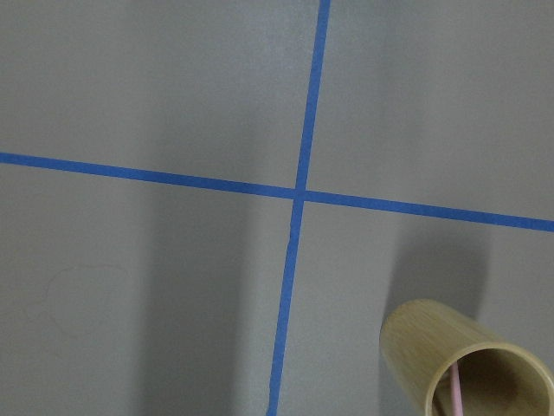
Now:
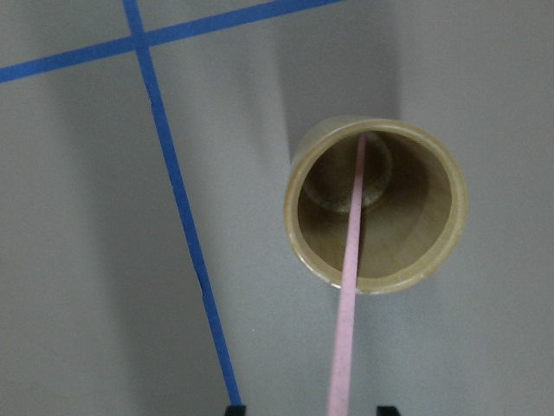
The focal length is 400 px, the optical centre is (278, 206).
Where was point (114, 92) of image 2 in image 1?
[264, 222]
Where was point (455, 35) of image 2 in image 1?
[531, 270]
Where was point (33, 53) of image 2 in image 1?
[214, 174]
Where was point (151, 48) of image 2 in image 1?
[305, 202]
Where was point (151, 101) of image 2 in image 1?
[289, 239]
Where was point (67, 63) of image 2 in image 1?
[237, 190]
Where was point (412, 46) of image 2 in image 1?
[498, 268]
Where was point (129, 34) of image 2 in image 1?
[294, 187]
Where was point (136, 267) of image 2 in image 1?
[219, 366]
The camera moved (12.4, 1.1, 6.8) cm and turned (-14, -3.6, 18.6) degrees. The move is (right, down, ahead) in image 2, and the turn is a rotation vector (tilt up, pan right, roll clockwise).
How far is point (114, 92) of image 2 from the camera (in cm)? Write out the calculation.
Match in image 1: (264, 222)
Lens distortion: small
Without the rotation = (264, 222) rotated by (14, 3.6, -18.6) degrees = (279, 124)
Disparity in x = 279 - 114 = 165 px
Pixels from centre = 279 - 278 = 1 px
Depth = (focal length × move right - pixels from centre × move ahead) / disparity = (400 × 12.4 - 1 × 6.8) / 165 = (4960 - 6.8) / 165 = 4953.2 / 165 = 30.0 cm
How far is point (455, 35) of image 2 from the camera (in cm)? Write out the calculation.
Match in image 1: (531, 270)
Lens distortion: small
Without the rotation = (531, 270) rotated by (14, 3.6, -18.6) degrees = (563, 81)
Disparity in x = 563 - 455 = 108 px
Pixels from centre = 563 - 278 = 285 px
Depth = (focal length × move right - pixels from centre × move ahead) / disparity = (400 × 12.4 - 285 × 6.8) / 108 = (4960 - 1938) / 108 = 3022 / 108 = 28.0 cm
